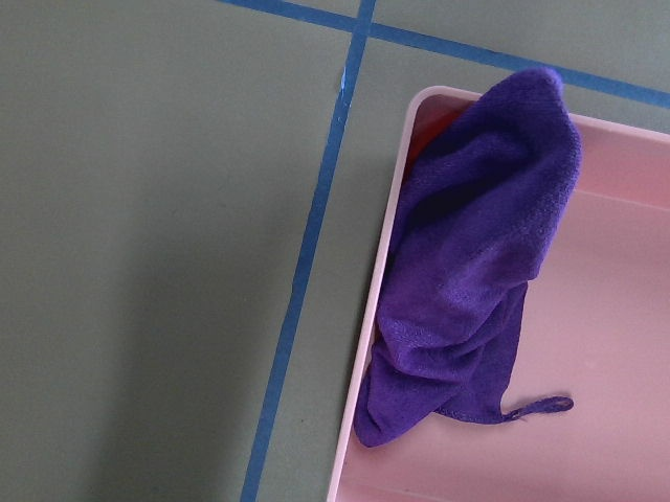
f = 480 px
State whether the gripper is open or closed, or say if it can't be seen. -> No gripper is visible
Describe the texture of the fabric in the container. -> Soft and fuzzy, like terry cloth
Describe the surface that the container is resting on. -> Gray surface with blue tape lines
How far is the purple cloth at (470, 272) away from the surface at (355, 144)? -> 132 millimetres.
